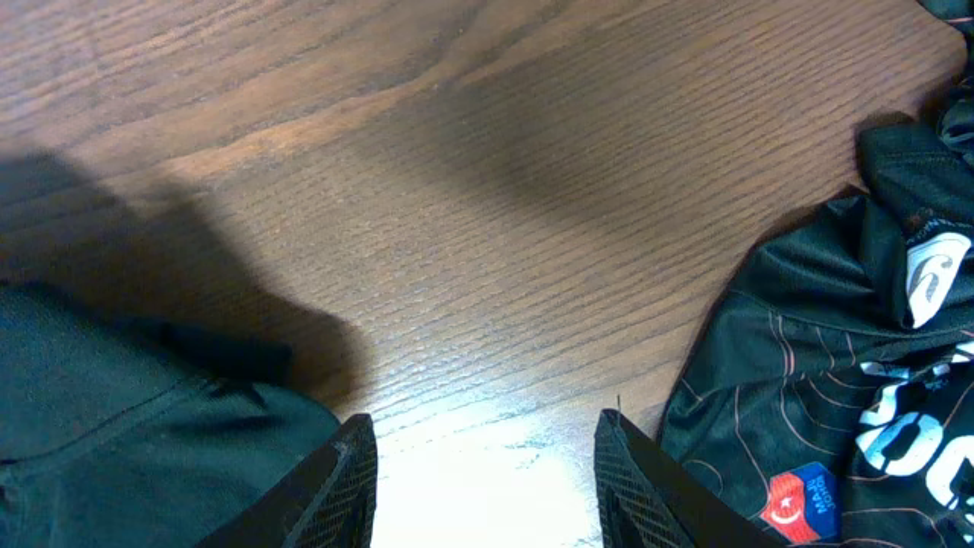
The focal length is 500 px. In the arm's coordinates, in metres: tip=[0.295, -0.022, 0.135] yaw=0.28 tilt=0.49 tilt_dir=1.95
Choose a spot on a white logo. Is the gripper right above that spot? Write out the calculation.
White logo: pixel (935, 258)
Where the gripper would land: (499, 362)
Offset right in the image ~ 0.171 m
Offset up in the image ~ 0.049 m
Image right, in the arm's axes = (cos(yaw), sin(yaw)) = (cos(0.28), sin(0.28)) = (0.961, 0.276)
Image up, in the arm's axes = (-sin(yaw), cos(yaw)) = (-0.276, 0.961)
Move = offset right * image right + offset up * image up = 0.171 * (0.961, 0.276) + 0.049 * (-0.276, 0.961) = (0.151, 0.094) m
New position = tip + move = (0.295, -0.022) + (0.151, 0.094) = (0.446, 0.072) m
Length of the move = sqrt(0.151**2 + 0.094**2) = 0.178 m
Lined up (within 0.02 m)? 0.178 >= 0.02, so no
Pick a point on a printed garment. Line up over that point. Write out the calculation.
Printed garment: pixel (819, 417)
Where the gripper would land: (499, 362)
Offset right in the image ~ 0.149 m
Offset up in the image ~ -0.023 m
Image right, in the arm's axes = (cos(yaw), sin(yaw)) = (cos(0.28), sin(0.28)) = (0.961, 0.276)
Image up, in the arm's axes = (-sin(yaw), cos(yaw)) = (-0.276, 0.961)
Move = offset right * image right + offset up * image up = 0.149 * (0.961, 0.276) + (-0.023) * (-0.276, 0.961) = (0.150, 0.019) m
New position = tip + move = (0.295, -0.022) + (0.150, 0.019) = (0.445, -0.003) m
Length of the move = sqrt(0.150**2 + 0.019**2) = 0.151 m
Lined up before the move (within 0.02 m)? 0.151 >= 0.02, so no
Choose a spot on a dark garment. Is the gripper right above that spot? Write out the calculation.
Dark garment: pixel (149, 442)
Where the gripper would land: (499, 362)
Offset right in the image ~ -0.148 m
Offset up in the image ~ -0.031 m
Image right, in the arm's axes = (cos(yaw), sin(yaw)) = (cos(0.28), sin(0.28)) = (0.961, 0.276)
Image up, in the arm's axes = (-sin(yaw), cos(yaw)) = (-0.276, 0.961)
Move = offset right * image right + offset up * image up = -0.148 * (0.961, 0.276) + (-0.031) * (-0.276, 0.961) = (-0.134, -0.071) m
New position = tip + move = (0.295, -0.022) + (-0.134, -0.071) = (0.161, -0.093) m
Length of the move = sqrt((-0.134)**2 + (-0.071)**2) = 0.152 m
Lined up (within 0.02 m)? 0.152 >= 0.02, so no
